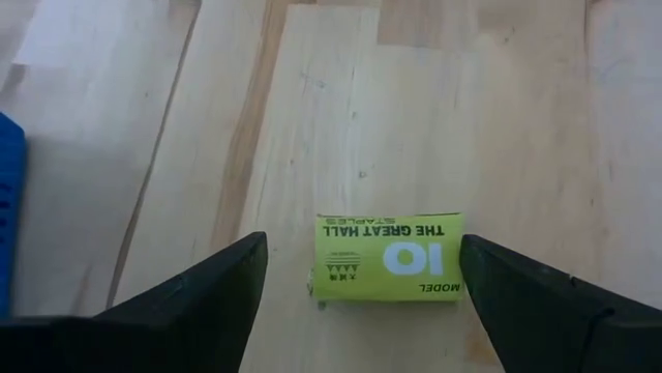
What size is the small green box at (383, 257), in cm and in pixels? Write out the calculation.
Real size ≈ 4.5 cm
Opposite edges: (316, 257), (458, 257)
Apparent size = 458 − 316 = 142 px
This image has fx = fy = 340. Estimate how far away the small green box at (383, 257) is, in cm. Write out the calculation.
Depth = focal length × real size ÷ apparent size = 340 × 4.5 ÷ 142 = 10.8 cm
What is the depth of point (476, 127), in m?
0.129
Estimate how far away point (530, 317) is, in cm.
7.4
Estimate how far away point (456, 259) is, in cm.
10.4
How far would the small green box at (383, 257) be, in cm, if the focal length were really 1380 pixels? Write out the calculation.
Depth = focal length × real size ÷ apparent size = 1380 × 4.5 ÷ 142 = 43.7 cm
